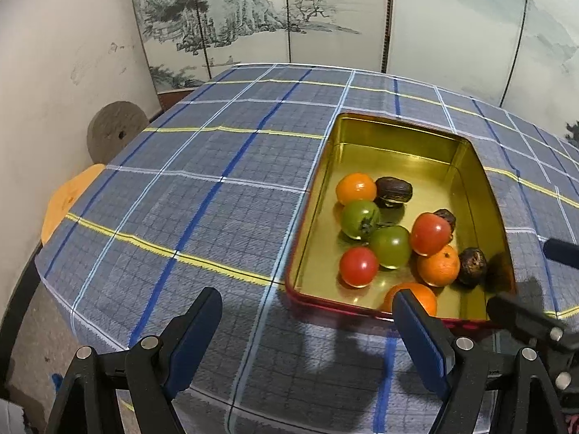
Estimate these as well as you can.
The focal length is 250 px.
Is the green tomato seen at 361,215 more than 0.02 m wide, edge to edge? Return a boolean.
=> true
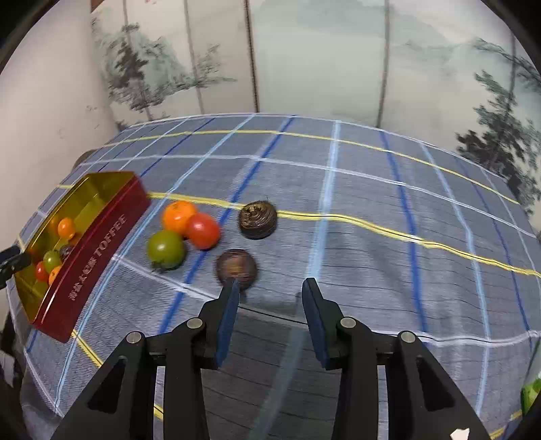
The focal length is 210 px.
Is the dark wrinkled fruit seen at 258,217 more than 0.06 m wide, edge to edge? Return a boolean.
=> false
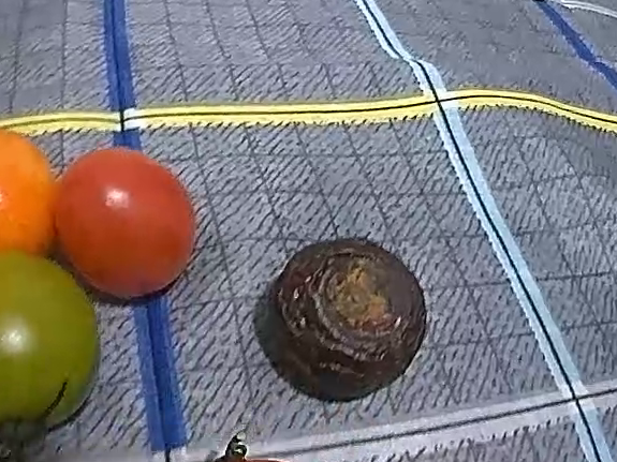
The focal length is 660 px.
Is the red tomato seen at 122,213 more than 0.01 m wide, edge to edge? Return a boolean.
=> true
